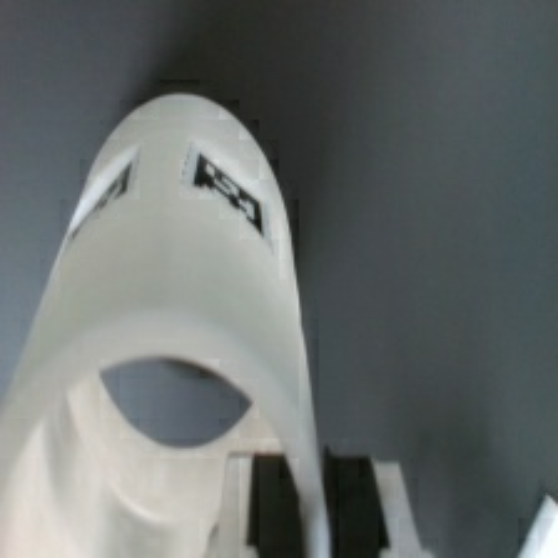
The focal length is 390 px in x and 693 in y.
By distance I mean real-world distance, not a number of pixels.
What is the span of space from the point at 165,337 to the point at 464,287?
0.188 meters

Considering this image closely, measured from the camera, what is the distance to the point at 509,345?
221 mm

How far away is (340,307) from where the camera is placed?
20.0 cm

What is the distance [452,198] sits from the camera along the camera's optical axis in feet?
0.659

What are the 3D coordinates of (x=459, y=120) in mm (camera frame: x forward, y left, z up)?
(195, -87, 43)

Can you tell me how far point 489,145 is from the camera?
20.0 centimetres

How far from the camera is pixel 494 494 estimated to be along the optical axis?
0.771 ft

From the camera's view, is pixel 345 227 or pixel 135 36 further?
pixel 345 227

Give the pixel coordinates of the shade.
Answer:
(188, 300)

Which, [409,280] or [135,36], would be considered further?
[409,280]

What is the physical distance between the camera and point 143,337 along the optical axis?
0.201 feet

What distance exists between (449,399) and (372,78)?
0.110 metres

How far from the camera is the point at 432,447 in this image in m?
0.223

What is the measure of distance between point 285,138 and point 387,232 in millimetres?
59

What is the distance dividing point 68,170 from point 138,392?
0.064m

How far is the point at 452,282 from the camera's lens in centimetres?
20.9

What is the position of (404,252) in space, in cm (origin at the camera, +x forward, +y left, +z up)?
(20.1, -6.2, 0.6)

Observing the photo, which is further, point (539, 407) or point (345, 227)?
point (539, 407)
